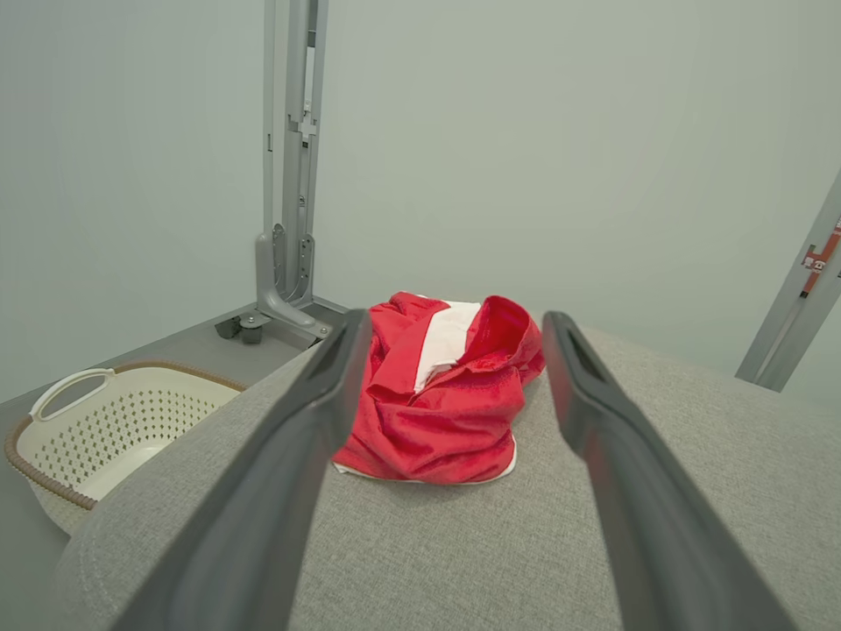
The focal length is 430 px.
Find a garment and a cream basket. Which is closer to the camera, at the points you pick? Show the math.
Garment: at (471, 343), depth ≈ 32.1 cm
Cream basket: at (78, 448), depth ≈ 59.9 cm
Comparison: 32.1 < 59.9
Answer: garment
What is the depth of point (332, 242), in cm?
105.8
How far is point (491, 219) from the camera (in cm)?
87.5
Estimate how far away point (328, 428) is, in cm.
7.9
